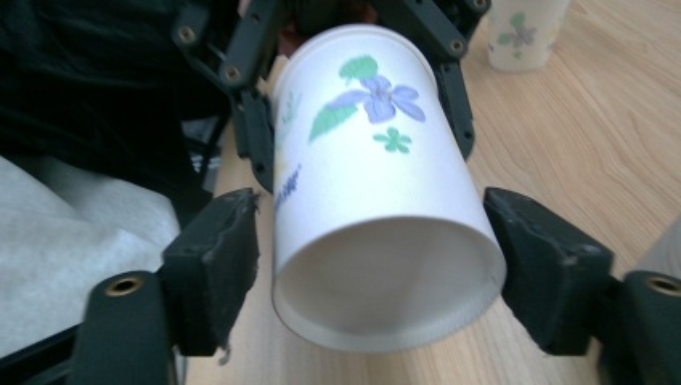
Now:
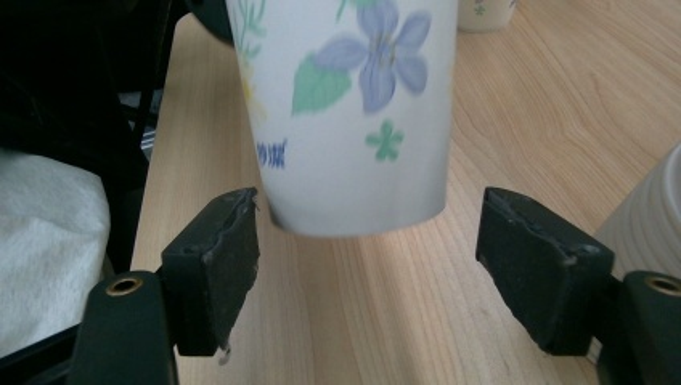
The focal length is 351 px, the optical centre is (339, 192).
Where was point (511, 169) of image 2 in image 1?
[551, 202]
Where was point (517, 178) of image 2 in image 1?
[558, 211]
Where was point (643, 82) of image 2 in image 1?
out of view
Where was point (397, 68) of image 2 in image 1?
moved
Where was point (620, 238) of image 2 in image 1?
[660, 267]
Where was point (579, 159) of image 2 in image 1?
[618, 194]
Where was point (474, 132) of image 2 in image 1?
[514, 166]
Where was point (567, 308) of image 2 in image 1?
on the gripper
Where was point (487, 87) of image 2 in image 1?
[526, 125]
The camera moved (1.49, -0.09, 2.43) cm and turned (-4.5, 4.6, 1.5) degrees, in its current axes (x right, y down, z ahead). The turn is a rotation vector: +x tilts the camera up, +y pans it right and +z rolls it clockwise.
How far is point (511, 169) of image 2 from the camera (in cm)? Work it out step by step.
In image 1: (551, 202)
Lens distortion: small
With the camera's turn undone = (551, 202) rotated by (4.5, -4.6, -1.5) degrees = (514, 170)
Parallax in x = 514 - 511 = 3 px, too small to triangulate
Estimated depth ≈ 22.4 cm
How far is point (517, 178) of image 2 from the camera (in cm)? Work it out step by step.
In image 1: (558, 211)
Lens distortion: small
With the camera's turn undone = (558, 211) rotated by (4.5, -4.6, -1.5) degrees = (521, 178)
Parallax in x = 521 - 517 = 4 px, too small to triangulate
Estimated depth ≈ 22.0 cm
